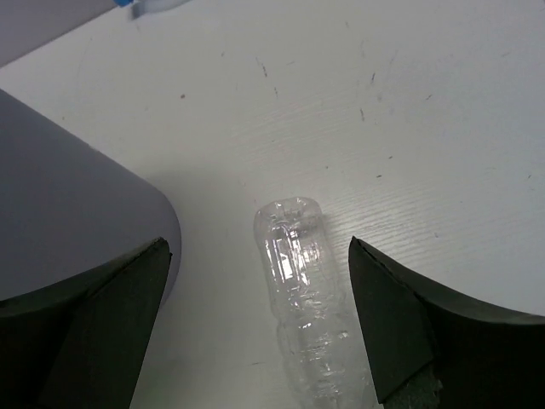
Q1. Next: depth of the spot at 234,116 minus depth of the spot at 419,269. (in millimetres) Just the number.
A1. 106

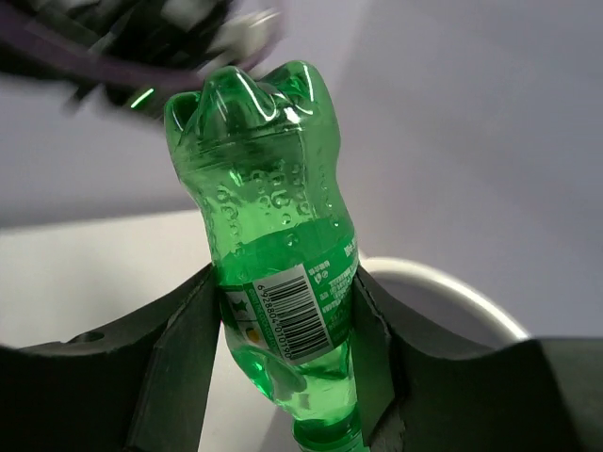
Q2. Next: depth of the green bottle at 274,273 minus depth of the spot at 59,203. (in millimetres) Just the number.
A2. -555

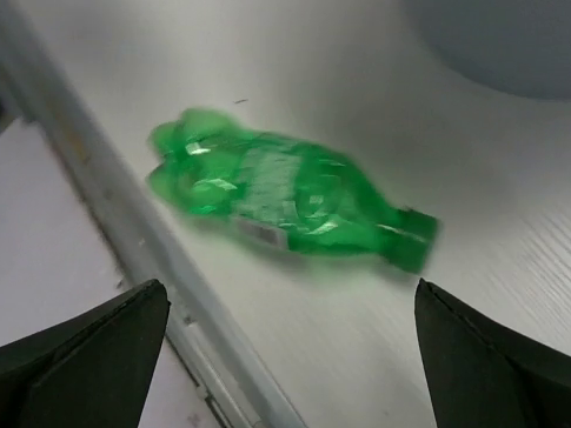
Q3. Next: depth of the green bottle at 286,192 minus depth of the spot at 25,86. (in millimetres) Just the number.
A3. -151

